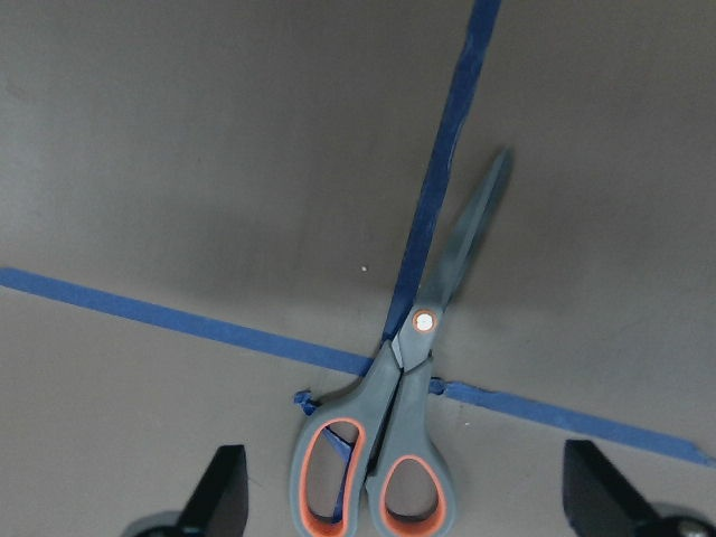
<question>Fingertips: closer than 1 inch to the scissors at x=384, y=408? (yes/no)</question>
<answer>no</answer>
